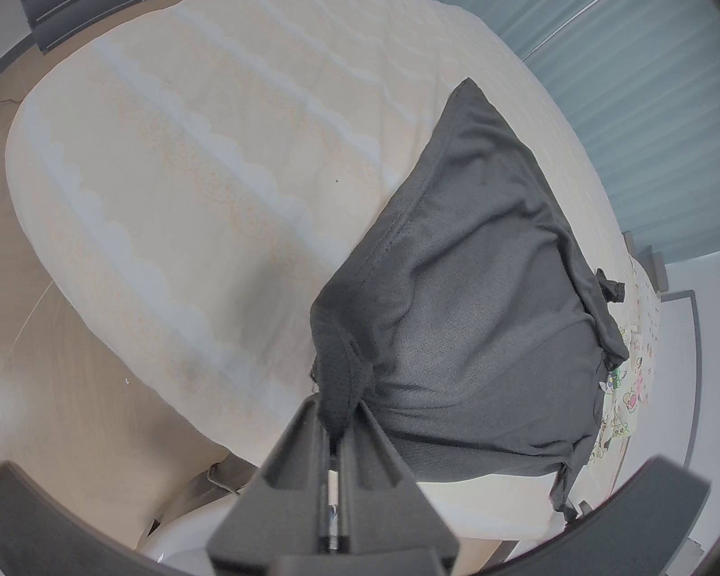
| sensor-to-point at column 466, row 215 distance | 14.9 cm. |
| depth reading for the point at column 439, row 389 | 13.0 cm. |
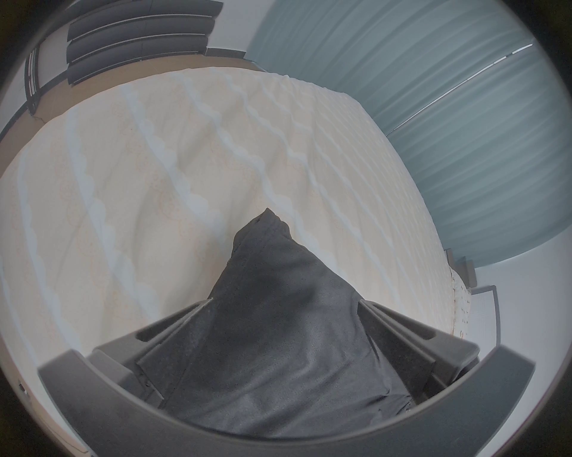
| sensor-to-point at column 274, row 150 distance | 18.3 cm. |
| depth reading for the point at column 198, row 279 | 10.1 cm. |
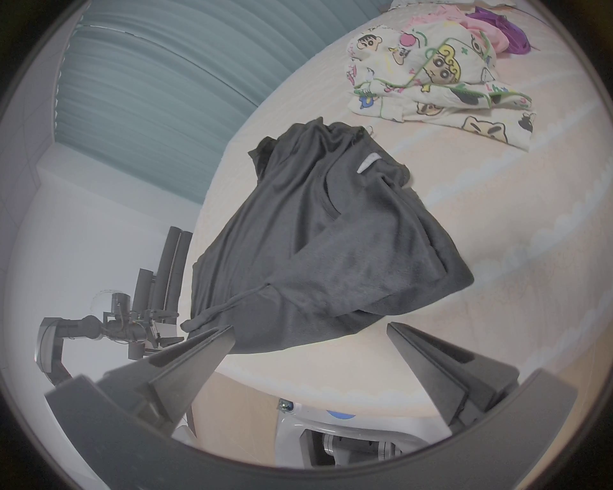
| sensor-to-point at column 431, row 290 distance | 9.5 cm. |
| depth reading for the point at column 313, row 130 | 20.8 cm. |
